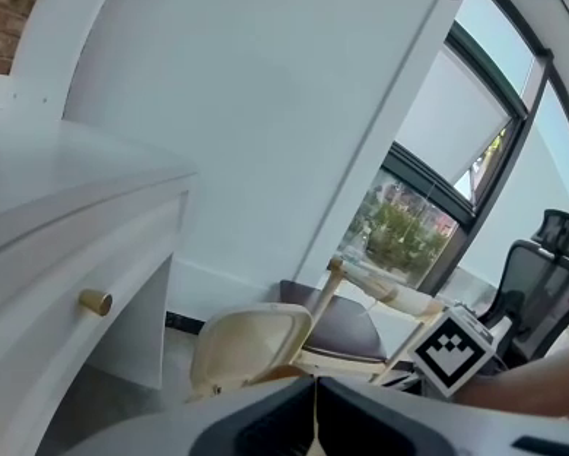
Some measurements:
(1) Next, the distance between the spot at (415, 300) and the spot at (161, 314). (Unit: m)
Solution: 0.610
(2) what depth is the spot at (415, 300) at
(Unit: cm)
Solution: 41.6
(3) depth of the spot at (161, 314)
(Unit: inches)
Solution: 19.5
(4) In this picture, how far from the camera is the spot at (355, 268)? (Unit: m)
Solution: 0.429
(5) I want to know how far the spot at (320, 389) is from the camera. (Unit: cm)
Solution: 8.3
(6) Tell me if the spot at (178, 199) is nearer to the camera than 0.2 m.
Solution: No
